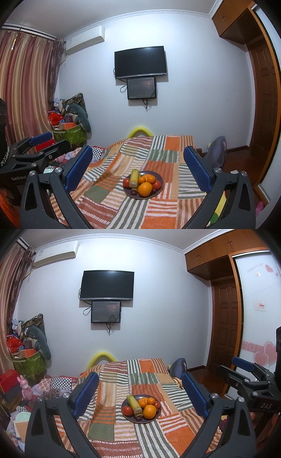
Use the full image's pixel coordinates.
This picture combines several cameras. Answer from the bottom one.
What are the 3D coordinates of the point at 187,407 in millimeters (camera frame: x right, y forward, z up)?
(240, 448, -336)

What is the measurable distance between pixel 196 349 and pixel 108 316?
5.866ft

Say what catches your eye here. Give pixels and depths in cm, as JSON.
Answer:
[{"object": "grey plate", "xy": [129, 418], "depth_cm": 39.2}, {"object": "yellow-green stalk", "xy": [134, 402], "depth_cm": 42.6}]

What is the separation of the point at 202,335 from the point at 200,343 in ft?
0.579

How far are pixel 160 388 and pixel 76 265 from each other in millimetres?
1852

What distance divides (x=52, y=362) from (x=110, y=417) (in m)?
1.493

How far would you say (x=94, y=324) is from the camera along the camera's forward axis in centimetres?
137.0

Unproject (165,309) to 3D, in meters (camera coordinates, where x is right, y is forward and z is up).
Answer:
(0.392, 1.646, 0.532)

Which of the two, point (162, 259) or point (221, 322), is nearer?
point (162, 259)

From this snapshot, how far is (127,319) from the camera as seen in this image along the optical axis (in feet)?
4.916

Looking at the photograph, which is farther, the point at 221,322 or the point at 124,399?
the point at 221,322

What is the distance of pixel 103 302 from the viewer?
1275 millimetres

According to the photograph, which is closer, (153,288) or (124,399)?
(124,399)

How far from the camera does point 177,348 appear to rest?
6.099ft

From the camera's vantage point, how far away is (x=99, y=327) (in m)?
1.397

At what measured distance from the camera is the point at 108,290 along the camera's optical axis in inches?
49.83

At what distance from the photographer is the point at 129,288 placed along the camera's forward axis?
4.441ft

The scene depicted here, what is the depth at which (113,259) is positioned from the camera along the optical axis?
1236 millimetres
